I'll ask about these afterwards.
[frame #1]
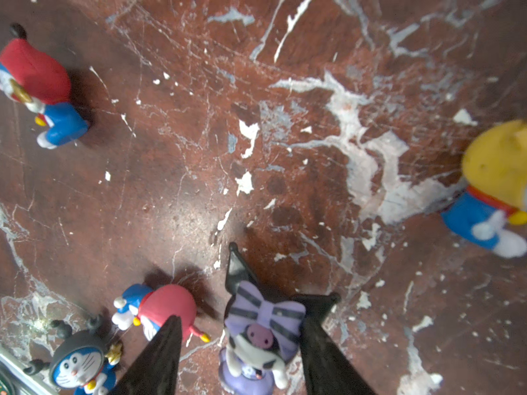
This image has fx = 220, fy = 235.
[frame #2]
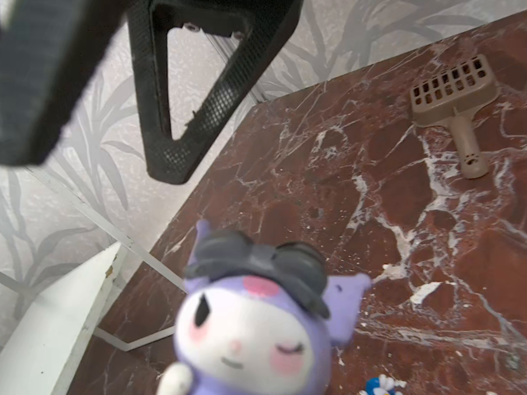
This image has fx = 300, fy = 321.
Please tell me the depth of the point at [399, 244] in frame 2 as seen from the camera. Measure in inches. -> ~12.2 in
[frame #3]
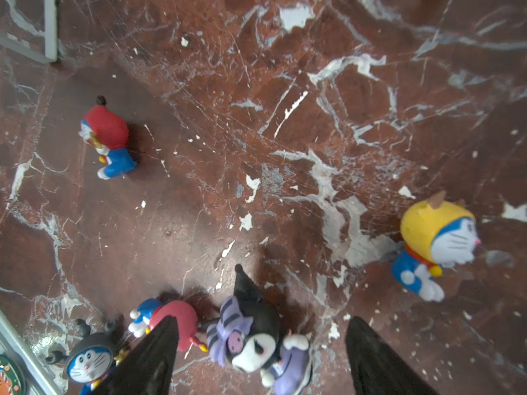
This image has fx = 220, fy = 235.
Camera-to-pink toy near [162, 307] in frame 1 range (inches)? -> ~4.2 in
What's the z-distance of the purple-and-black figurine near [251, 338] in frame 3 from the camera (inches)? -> ~4.1 in
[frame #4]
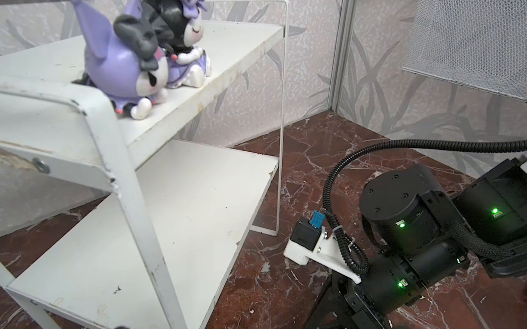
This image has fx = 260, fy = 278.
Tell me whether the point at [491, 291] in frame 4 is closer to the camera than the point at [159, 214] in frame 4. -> nope
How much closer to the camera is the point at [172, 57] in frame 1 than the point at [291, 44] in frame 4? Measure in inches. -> 28.0 in
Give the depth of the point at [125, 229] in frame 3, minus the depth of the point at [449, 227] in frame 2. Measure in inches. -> -4.7 in
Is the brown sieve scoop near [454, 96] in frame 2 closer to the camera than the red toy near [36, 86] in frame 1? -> nope
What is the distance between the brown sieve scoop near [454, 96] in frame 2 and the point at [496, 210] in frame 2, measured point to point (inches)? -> ~5.9 in
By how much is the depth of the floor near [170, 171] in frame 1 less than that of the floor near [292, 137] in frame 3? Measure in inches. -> 0.9 in
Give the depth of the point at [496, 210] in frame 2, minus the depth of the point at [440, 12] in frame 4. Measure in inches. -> -15.4 in
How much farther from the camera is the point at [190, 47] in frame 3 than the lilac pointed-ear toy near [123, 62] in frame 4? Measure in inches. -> 1.7 in
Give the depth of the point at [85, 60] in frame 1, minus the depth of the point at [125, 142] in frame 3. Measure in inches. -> -1.9 in
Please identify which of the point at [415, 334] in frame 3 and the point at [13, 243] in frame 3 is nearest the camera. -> the point at [415, 334] in frame 3
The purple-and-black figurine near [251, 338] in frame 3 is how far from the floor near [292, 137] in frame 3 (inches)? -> ~4.2 in
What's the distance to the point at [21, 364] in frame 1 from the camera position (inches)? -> ~6.3 in
